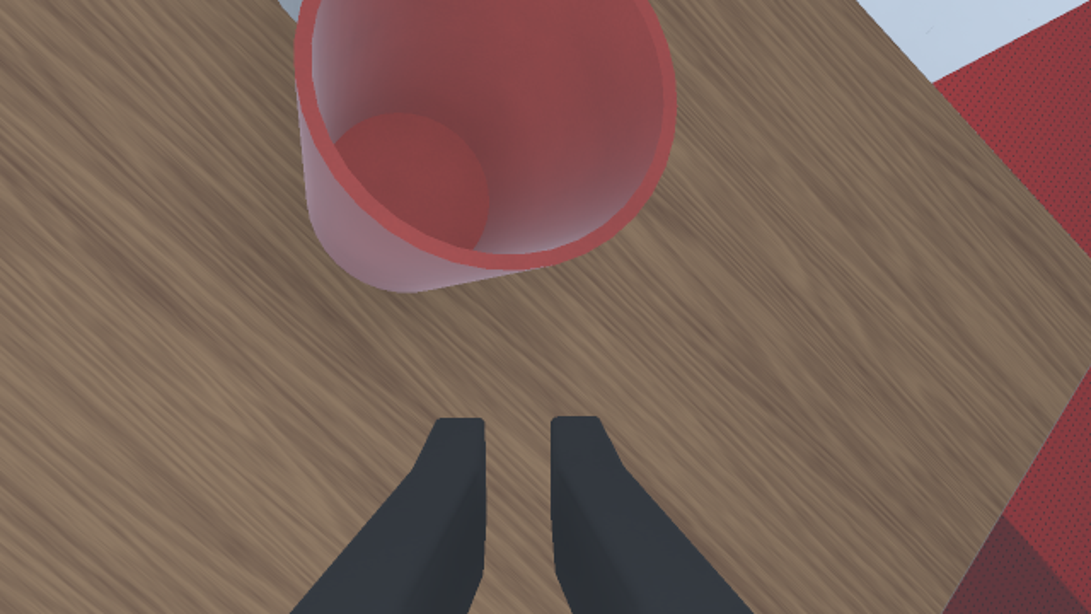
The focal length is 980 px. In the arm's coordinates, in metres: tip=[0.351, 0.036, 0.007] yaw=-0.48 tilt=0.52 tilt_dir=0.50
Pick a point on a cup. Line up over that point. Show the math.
Cup: at (478, 132)
Where the gripper would land: (396, 469)
Gap right in the image ≈ 0.019 m
Gap up in the image ≈ 0.091 m
Image right, in the arm's axes = (cos(yaw), sin(yaw)) = (cos(-0.48), sin(-0.48)) = (0.887, -0.462)
Image up, in the arm's axes = (-sin(yaw), cos(yaw)) = (0.462, 0.887)
Move = gap right × image right + gap up × image up = 0.019 × (0.887, -0.462) + 0.091 × (0.462, 0.887) = (0.059, 0.072) m
New position = tip + move = (0.351, 0.036) + (0.059, 0.072) = (0.410, 0.108) m
Distance to move = √(0.059² + 0.072²) = 0.093 m
Already lined up (within 0.02 m)? 0.093 ≥ 0.02, so no
